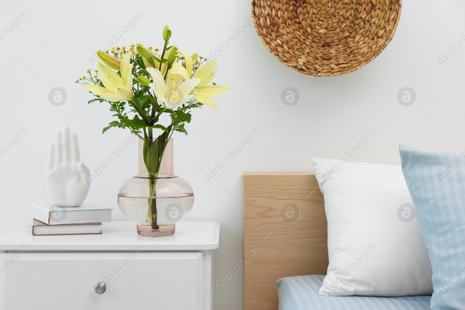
Q1. The bouquet of flowers near (x=152, y=95): how wide? [cm]
A1. 32.9 centimeters

Q2. Planning a pinch grasp on the ceramic hand sculpture near (x=66, y=170): how wide is it? [cm]
A2. 11.0 centimeters

Q3. how far is the bouquet of flowers near (x=152, y=95) from the pink glass vase near (x=155, y=191) in real life
[cm]
A3. 23.5 centimeters

Q4. Estimate the distance that separates the yellow lily flower near (x=172, y=86) and the stack of book near (x=67, y=219). [cm]
A4. 43.1 centimeters

Q5. If you measured the stack of book near (x=67, y=219) with a tape, what would you get along its longest side? [cm]
A5. 21.8 centimeters

